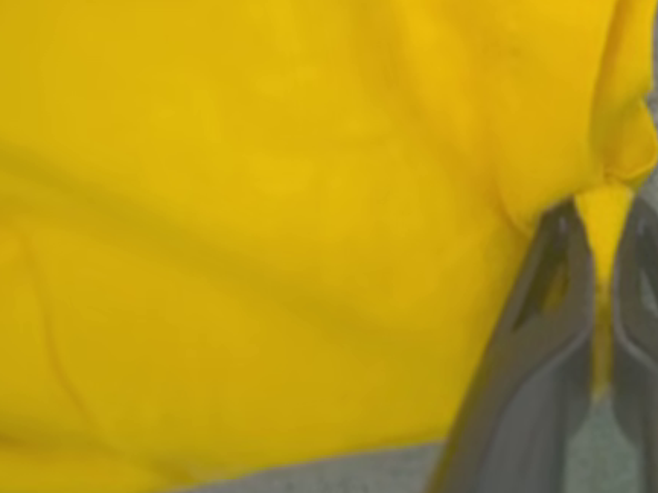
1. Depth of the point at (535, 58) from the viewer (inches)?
3.6 inches from the camera.
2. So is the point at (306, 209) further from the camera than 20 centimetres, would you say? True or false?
False
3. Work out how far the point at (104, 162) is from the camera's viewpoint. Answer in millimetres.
122 millimetres, roughly.
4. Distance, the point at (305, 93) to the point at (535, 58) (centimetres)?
~3.5 centimetres
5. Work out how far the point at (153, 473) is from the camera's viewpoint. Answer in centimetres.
I'd estimate 12.8 centimetres.
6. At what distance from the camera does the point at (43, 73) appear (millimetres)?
Maybe 126 millimetres.
